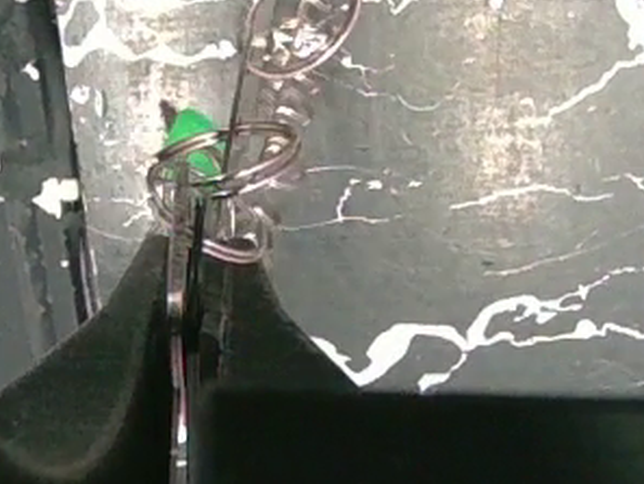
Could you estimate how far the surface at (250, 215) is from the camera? 13.1 in.
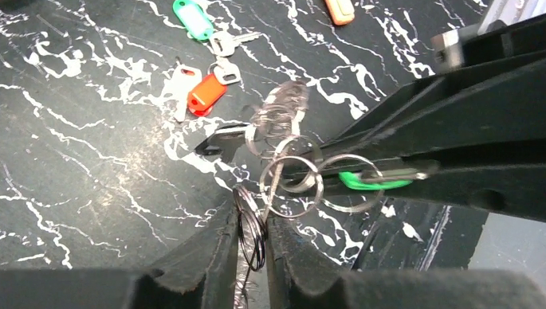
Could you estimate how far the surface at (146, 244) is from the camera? 10.9 in.
